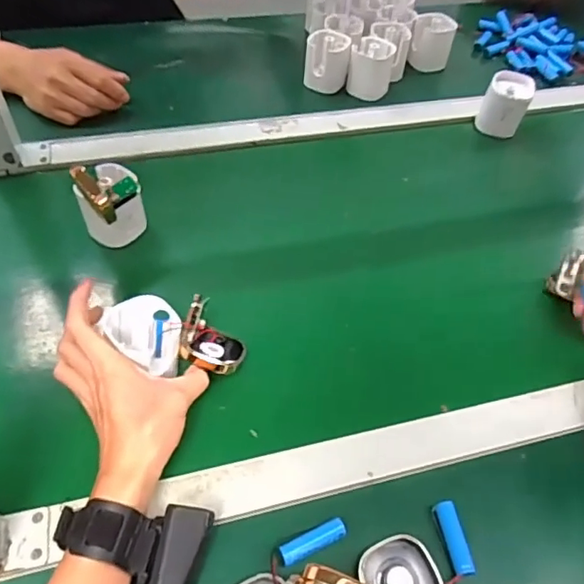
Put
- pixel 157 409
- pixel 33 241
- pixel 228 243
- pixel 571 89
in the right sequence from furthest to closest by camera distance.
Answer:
pixel 571 89, pixel 228 243, pixel 33 241, pixel 157 409

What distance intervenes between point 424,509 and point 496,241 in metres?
0.34

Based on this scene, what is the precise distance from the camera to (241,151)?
690 mm

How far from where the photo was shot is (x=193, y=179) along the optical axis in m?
0.67

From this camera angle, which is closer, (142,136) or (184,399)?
(184,399)

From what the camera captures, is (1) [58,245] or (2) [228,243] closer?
(1) [58,245]

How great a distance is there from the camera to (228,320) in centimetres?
68.4

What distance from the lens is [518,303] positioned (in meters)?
0.60

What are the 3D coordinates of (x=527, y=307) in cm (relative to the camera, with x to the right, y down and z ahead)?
(26.0, 1.7, 59.1)

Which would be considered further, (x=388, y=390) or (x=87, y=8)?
(x=87, y=8)

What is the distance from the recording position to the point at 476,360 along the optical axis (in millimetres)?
624

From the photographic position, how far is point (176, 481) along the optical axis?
41.6 centimetres

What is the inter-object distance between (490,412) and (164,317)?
0.29 meters

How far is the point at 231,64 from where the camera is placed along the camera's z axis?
2.916 feet

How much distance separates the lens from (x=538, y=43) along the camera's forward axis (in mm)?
878

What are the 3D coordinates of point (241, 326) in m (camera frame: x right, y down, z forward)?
(-0.064, 0.044, 0.686)

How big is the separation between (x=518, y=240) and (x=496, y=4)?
2.104 ft

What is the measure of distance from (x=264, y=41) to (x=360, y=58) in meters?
0.25

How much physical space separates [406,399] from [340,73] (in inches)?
18.23

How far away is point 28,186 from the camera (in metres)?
0.64

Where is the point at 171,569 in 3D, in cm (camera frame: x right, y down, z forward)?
(-7.7, 17.8, 34.2)

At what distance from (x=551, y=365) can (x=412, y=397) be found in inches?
6.50

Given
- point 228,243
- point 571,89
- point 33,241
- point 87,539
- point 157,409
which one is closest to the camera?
point 87,539
